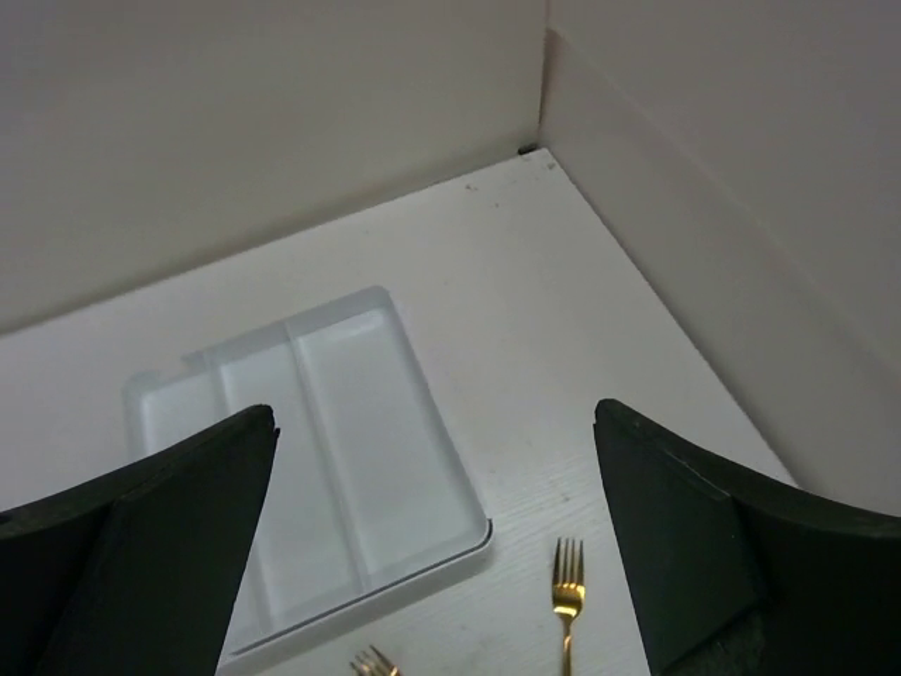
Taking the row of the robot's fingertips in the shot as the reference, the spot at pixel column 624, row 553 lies below it.
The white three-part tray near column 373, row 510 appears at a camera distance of 455 millimetres.
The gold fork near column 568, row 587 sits 329 millimetres from the gripper's fingertips.
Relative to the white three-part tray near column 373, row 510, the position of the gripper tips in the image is higher.
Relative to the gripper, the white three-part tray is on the left.
